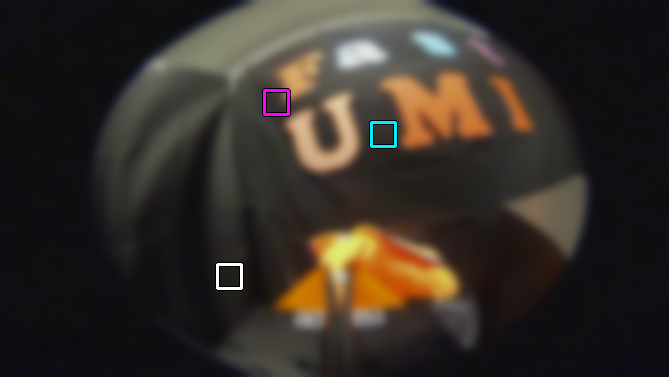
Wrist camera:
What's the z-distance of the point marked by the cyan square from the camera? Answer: 53.0 centimetres
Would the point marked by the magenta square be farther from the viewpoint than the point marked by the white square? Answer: Yes
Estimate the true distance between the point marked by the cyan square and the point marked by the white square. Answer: 90.4 centimetres
